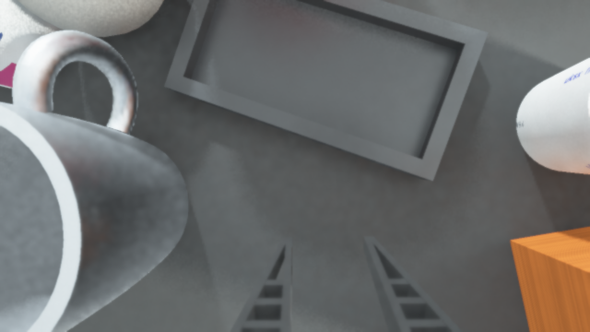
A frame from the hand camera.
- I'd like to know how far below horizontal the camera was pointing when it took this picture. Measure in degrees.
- 84 degrees
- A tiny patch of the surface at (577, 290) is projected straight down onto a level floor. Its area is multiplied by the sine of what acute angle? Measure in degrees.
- 0 degrees
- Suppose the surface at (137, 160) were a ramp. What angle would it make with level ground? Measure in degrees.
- 87 degrees
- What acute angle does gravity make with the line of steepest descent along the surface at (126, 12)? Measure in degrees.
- 0 degrees
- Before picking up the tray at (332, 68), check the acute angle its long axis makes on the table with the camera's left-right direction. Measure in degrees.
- 20 degrees
